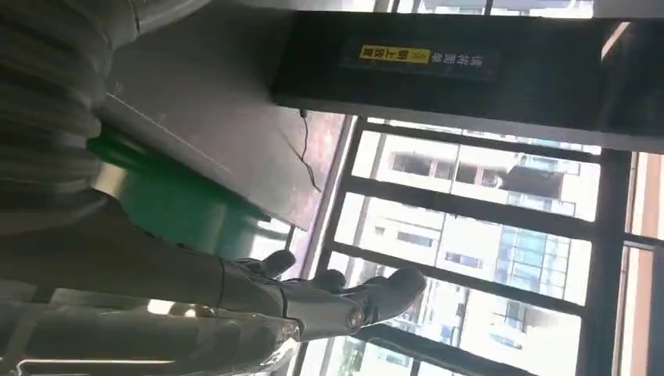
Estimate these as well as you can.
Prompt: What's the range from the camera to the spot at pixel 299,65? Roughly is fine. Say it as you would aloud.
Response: Forty-eight centimetres.

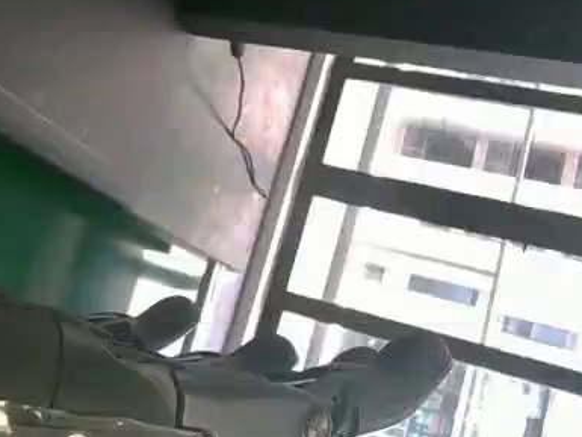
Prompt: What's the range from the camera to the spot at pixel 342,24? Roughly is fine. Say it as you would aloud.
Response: Forty-five centimetres.

